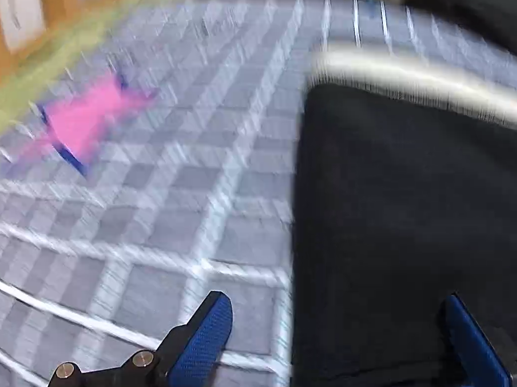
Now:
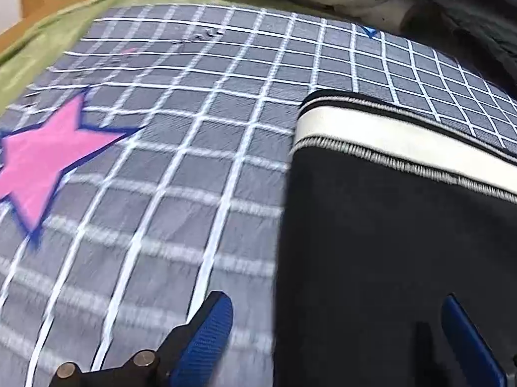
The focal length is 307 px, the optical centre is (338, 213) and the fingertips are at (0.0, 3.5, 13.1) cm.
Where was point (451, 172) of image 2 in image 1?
[444, 102]
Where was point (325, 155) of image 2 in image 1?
[334, 90]
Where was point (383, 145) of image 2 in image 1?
[382, 81]
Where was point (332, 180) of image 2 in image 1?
[340, 105]
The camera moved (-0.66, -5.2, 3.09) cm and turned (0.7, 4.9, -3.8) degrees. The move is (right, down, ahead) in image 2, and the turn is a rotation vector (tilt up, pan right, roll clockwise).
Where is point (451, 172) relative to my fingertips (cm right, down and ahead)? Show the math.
Match in image 1: (444, 102)
Lens distortion: too large to triangulate
Depth ≈ 18.9 cm
Right of the camera ≈ 7.4 cm
Down from the camera ≈ -2.7 cm
Offset = (right, down, depth) - fingertips = (7.4, -2.7, 18.9) - (0.0, 3.5, 13.1) = (7.4, -6.2, 5.8) cm
Between the fingers? no
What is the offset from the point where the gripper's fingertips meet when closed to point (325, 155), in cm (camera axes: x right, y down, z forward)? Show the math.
Match in image 1: (334, 90)
Lens distortion: too large to triangulate
Depth ≈ 16.9 cm
Right of the camera = (x - centre x) * depth / focal length = (325 - 338) * 16.9 / 307 = -0.7 cm
Down from the camera = (y - centre y) * depth / focal length = (155 - 213) * 16.9 / 307 = -3.2 cm
Offset = (right, down, depth) - fingertips = (-0.7, -3.2, 16.9) - (0.0, 3.5, 13.1) = (-0.7, -6.7, 3.8) cm
Between the fingers? no
